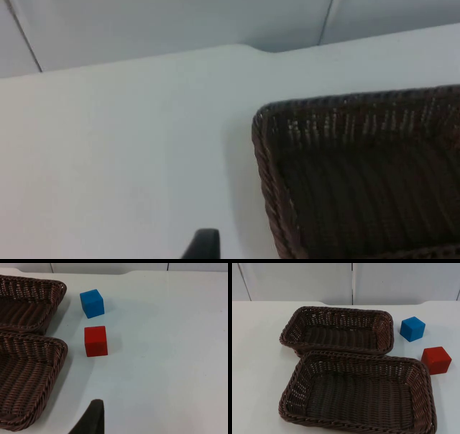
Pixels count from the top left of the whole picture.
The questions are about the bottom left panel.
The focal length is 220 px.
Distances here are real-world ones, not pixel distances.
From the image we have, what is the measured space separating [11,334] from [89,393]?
0.685 ft

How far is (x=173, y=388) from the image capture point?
43.5 centimetres

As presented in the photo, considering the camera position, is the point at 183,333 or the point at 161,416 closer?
the point at 161,416

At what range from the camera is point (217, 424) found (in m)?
0.385

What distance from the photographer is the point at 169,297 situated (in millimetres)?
626

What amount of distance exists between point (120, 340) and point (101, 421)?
0.438 m

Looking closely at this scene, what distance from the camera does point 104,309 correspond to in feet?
1.989

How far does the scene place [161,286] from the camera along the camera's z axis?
66.4cm

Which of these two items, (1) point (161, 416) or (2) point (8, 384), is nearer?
(1) point (161, 416)

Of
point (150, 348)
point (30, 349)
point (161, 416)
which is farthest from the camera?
point (150, 348)

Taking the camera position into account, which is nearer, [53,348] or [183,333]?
[53,348]

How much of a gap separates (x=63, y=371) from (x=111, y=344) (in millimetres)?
129

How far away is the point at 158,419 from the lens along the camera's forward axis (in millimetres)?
395

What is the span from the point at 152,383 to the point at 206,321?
0.240m

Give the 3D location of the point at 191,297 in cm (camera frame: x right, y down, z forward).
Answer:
(22.1, -16.2, 62.2)

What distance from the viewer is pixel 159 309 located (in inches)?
23.38

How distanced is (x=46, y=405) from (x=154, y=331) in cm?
30.3

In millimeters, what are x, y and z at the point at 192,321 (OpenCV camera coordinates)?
(202, -83, 557)

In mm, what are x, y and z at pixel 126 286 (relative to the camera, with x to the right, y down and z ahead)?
(40, -210, 671)

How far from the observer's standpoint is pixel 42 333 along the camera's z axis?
51.8 centimetres

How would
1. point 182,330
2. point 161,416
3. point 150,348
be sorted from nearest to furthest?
point 161,416
point 150,348
point 182,330

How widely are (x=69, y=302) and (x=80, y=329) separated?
0.409 feet

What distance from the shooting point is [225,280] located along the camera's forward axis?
0.672 meters
